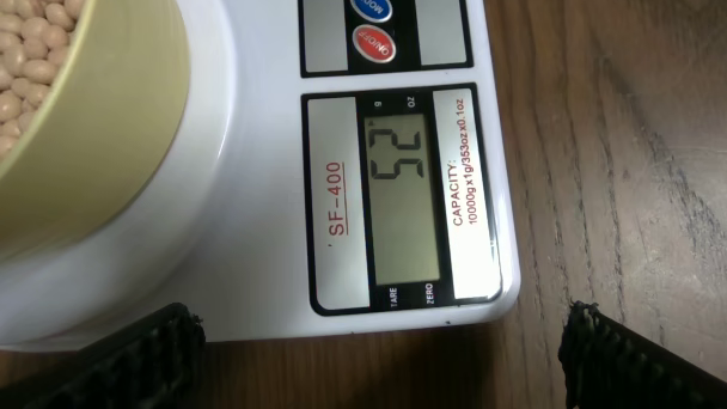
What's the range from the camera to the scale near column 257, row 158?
Depth: 119 millimeters.

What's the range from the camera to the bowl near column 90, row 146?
Depth: 79 millimeters.

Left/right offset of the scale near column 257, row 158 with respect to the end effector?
Roughly 38 millimeters to the left.

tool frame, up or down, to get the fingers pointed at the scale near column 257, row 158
In the gripper's frame, pointing straight at the scale near column 257, row 158 requires the gripper to move up.

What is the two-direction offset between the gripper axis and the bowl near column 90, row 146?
Move 60 millimeters to the left and 46 millimeters up to align with the bowl near column 90, row 146.

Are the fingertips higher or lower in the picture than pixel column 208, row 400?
The fingertips are higher in the picture.

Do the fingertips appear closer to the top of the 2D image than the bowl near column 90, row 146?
No.

